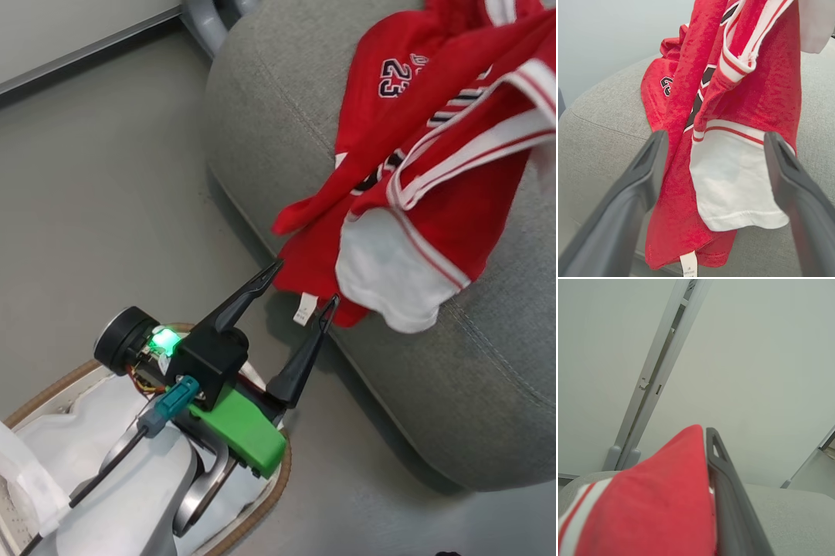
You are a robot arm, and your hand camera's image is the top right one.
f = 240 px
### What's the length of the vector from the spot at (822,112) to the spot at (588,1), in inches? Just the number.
25.8

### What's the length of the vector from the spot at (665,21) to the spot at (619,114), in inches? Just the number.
31.0

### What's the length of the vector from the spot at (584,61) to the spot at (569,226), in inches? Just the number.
17.8

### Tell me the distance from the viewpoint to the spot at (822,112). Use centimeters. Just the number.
38.3

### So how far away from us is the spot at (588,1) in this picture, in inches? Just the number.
26.1

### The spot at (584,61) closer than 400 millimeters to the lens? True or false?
False

